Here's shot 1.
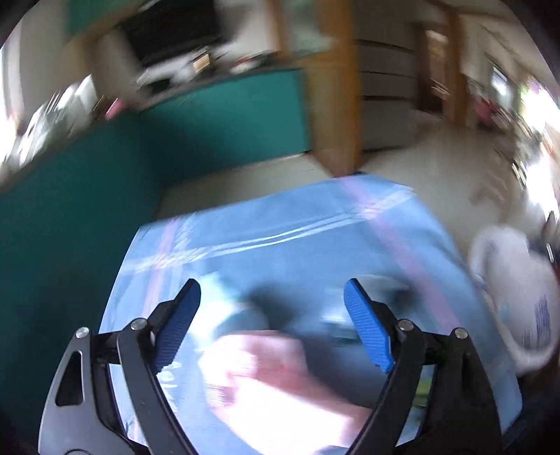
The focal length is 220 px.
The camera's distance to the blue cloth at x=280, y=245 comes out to thirty-one centimetres.
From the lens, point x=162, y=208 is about one hundred forty-eight centimetres away.
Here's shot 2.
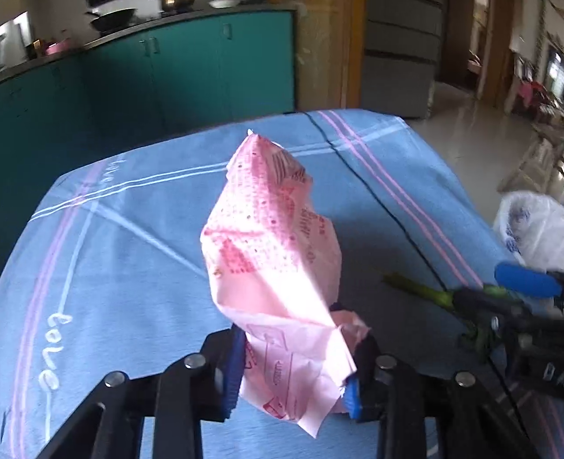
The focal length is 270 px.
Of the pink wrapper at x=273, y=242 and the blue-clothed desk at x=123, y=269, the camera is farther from the blue-clothed desk.
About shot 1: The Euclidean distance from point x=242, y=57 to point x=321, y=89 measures ninety-five centimetres.
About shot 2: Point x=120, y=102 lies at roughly one hundred twenty-nine centimetres from the camera.
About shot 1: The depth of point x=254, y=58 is one hundred thirty-five centimetres.
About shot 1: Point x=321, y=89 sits one hundred nineteen centimetres from the camera.
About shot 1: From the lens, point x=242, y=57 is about one hundred fifty-three centimetres away.
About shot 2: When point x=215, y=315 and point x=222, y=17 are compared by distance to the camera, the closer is point x=215, y=315.
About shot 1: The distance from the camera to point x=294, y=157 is one hundred seventy-seven centimetres.
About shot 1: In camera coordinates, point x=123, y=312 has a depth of twenty-four centimetres.
